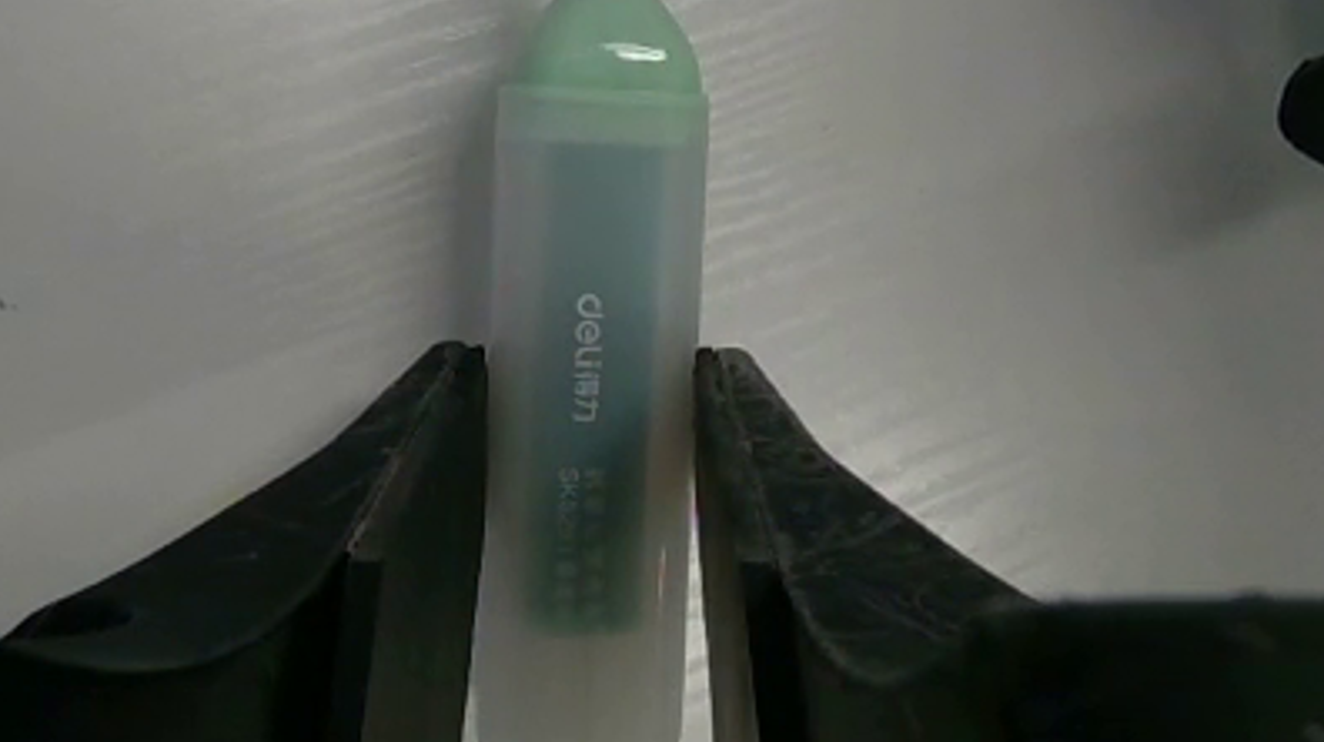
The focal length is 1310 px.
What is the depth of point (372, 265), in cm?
15.8
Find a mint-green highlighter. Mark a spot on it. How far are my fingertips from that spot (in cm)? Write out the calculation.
Where the fingertips would meet: pixel (589, 372), depth ~ 14.9 cm
Mint-green highlighter: pixel (600, 208), depth ~ 14.0 cm
Ahead = object depth - fingertip depth = 14.0 - 14.9 = -0.9 cm
Right of the fingertips ~ 0.1 cm
Down from the fingertips ~ -1.8 cm
Distance = sqrt(ahead**2 + right**2 + down**2) = sqrt((-0.9)**2 + 0.1**2 + (-1.8)**2) = 2.0 cm
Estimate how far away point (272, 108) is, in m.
0.154
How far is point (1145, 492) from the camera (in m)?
0.196
